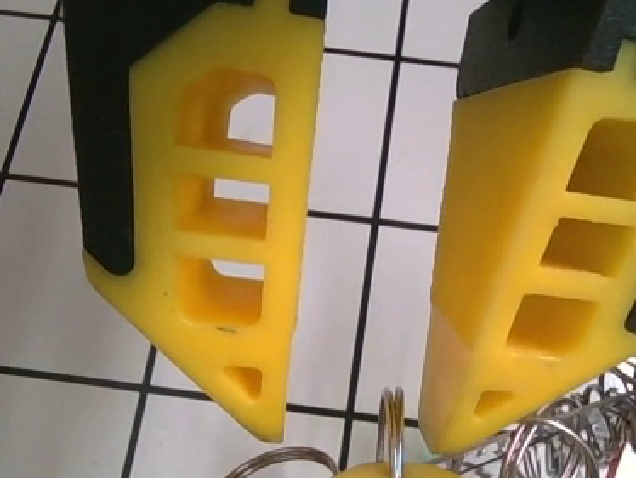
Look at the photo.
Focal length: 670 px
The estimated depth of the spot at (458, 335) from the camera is 10 centimetres.
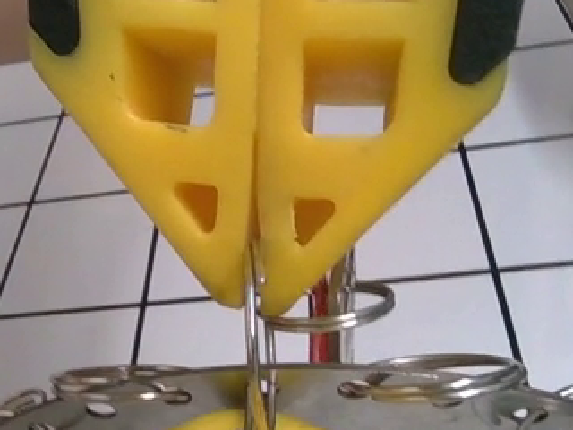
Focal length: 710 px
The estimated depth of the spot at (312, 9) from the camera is 7 centimetres.
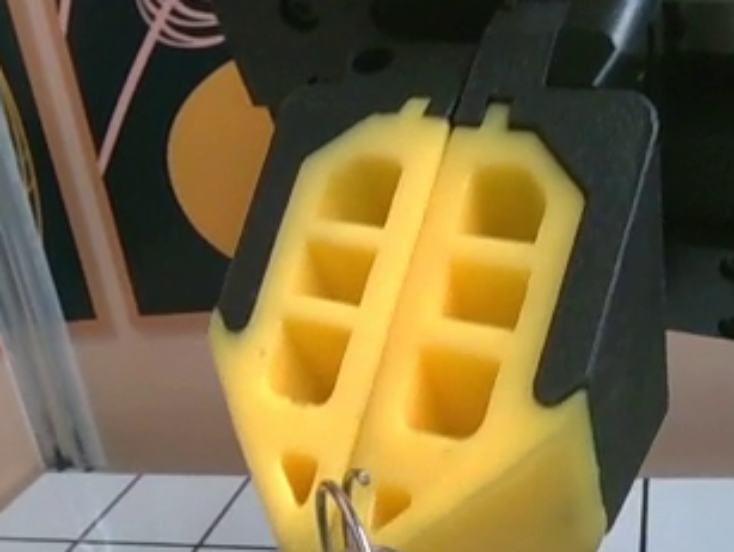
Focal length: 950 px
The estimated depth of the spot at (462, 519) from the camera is 11 centimetres.
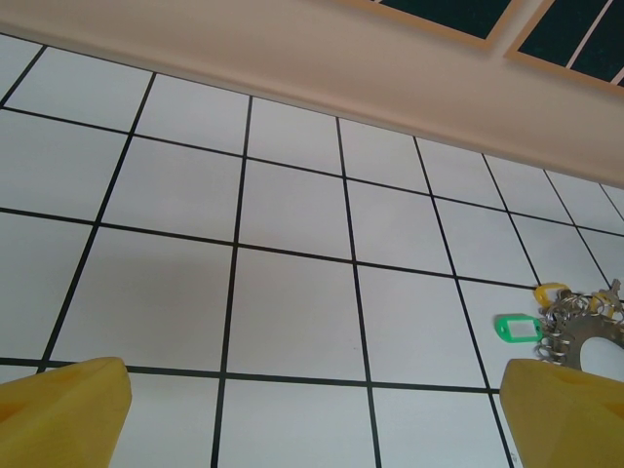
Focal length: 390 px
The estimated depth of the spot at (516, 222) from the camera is 43 centimetres.
